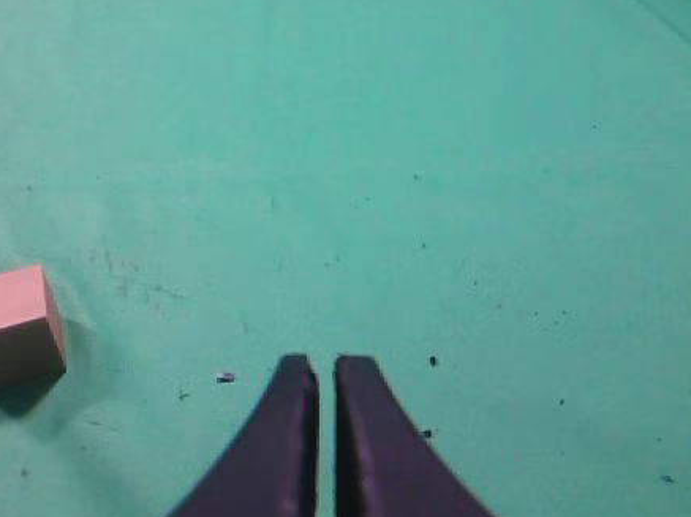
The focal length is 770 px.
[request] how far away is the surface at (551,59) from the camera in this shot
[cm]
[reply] Close to 44.7 cm.
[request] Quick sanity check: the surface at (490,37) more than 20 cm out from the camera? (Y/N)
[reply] Y
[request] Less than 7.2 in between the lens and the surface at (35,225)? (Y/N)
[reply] N
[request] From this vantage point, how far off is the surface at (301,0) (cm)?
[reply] Estimated at 51.9 cm.
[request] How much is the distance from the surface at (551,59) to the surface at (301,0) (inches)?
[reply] roughly 7.0 in
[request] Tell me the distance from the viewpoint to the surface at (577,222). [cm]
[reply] 34.2 cm from the camera.
